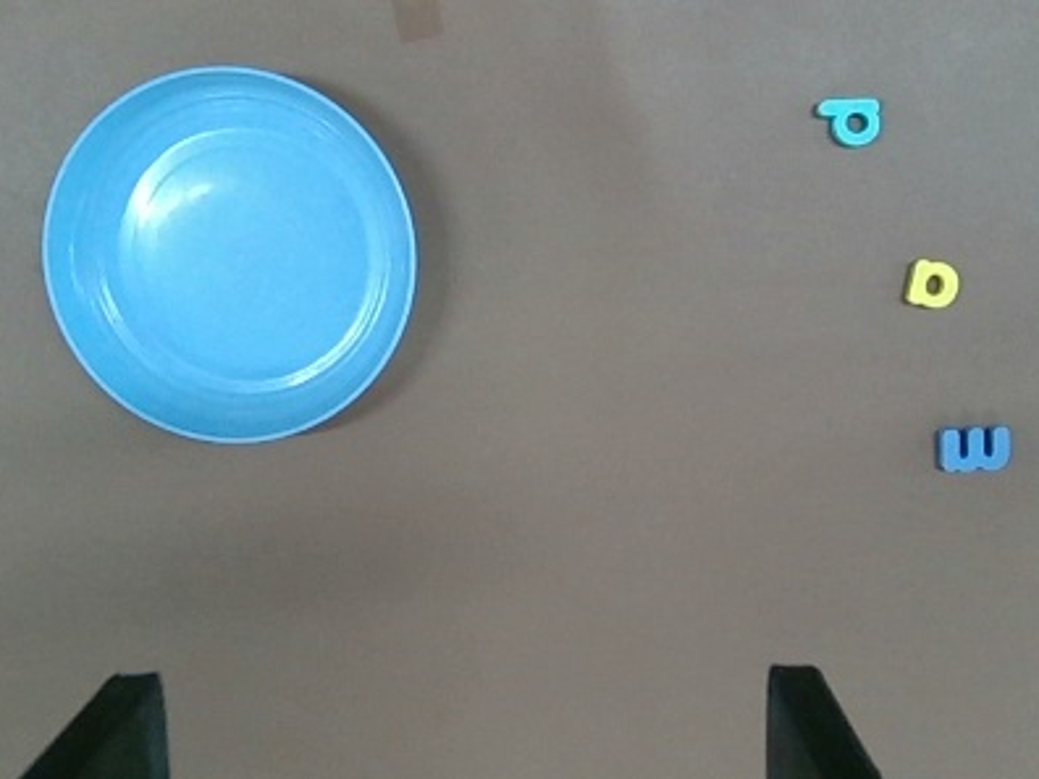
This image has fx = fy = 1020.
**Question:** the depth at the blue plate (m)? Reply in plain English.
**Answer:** In this image, the depth of the blue plate is roughly 0.549 metres.

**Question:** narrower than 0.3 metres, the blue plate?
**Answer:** yep

